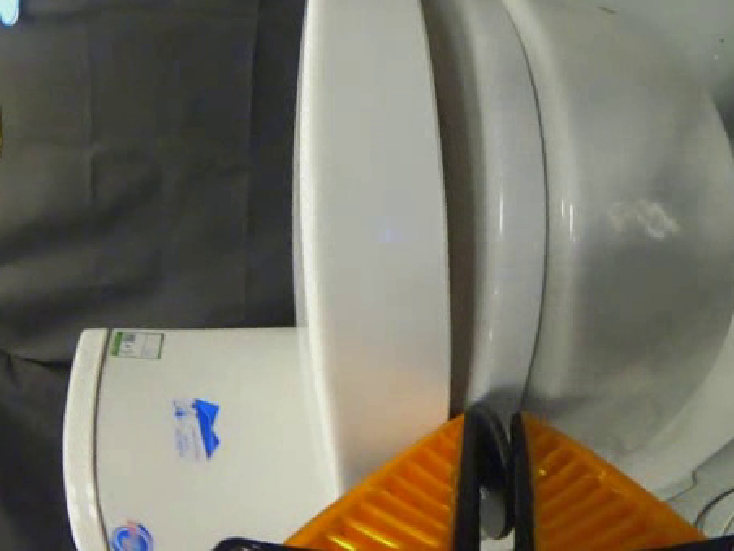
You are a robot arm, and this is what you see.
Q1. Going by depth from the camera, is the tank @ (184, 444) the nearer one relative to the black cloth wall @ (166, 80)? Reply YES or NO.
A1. YES

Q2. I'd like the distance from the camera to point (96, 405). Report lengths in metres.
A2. ~0.518 m

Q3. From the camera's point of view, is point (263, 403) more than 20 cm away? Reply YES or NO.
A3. YES

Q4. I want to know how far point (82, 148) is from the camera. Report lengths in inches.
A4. ~41.1 in

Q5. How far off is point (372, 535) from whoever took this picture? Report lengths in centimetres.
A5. ~9.6 cm

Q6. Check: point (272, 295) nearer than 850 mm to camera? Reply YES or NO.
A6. NO

